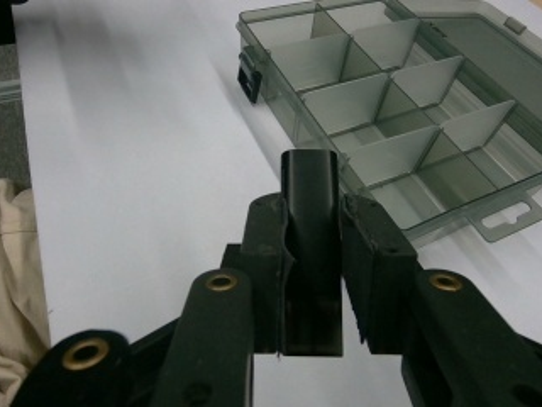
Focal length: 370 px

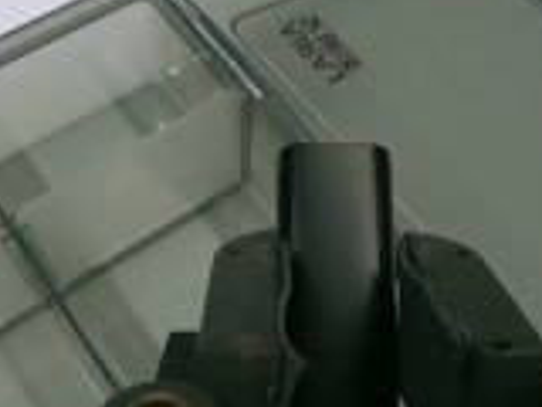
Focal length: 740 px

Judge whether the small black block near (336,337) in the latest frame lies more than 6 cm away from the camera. yes
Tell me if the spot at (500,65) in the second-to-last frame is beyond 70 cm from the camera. no
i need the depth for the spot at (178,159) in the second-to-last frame 23.4 cm
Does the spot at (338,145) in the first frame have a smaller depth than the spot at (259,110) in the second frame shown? no
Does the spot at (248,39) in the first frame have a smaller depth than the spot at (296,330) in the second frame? no
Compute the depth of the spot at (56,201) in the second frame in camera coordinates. 16.6 cm
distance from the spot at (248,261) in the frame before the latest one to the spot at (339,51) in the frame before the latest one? 22.9 cm
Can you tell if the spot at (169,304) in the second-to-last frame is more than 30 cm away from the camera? no
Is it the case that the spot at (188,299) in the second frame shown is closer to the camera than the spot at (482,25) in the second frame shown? yes
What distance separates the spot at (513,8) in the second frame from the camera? 25.2 cm
